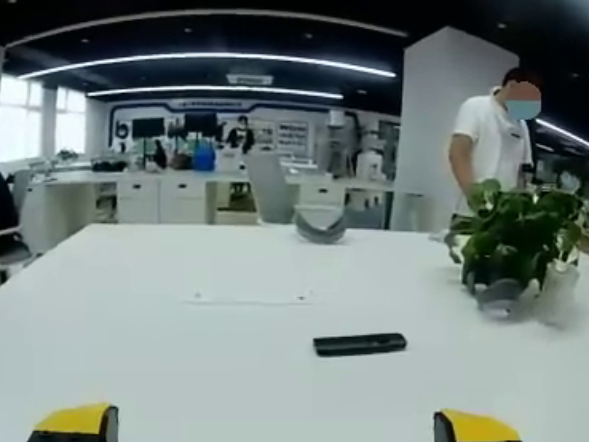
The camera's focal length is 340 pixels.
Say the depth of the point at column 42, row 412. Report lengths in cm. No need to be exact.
Approximately 26 centimetres.

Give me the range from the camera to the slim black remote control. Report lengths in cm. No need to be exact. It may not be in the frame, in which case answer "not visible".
About 49 centimetres from the camera.

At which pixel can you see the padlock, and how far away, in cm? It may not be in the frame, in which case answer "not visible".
not visible

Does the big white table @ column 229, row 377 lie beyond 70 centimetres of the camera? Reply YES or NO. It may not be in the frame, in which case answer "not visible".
NO

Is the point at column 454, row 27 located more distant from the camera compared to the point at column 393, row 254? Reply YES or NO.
YES

